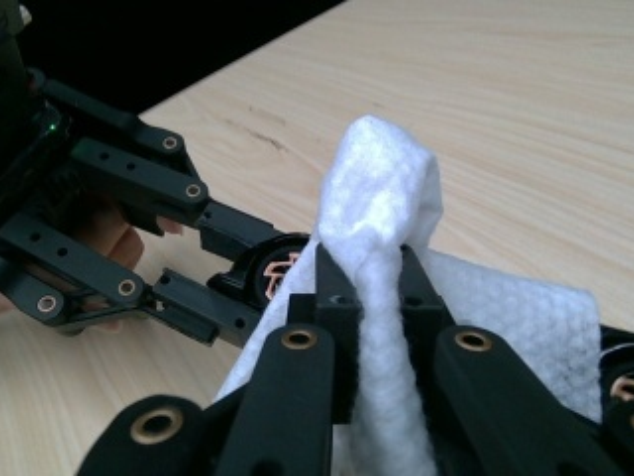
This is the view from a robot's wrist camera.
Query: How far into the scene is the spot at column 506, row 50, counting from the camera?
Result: around 354 millimeters
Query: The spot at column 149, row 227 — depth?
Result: around 183 millimeters
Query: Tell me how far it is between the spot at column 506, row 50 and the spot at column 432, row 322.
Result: around 353 millimeters
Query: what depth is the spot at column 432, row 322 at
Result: around 76 millimeters
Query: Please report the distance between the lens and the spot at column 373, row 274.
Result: around 87 millimeters
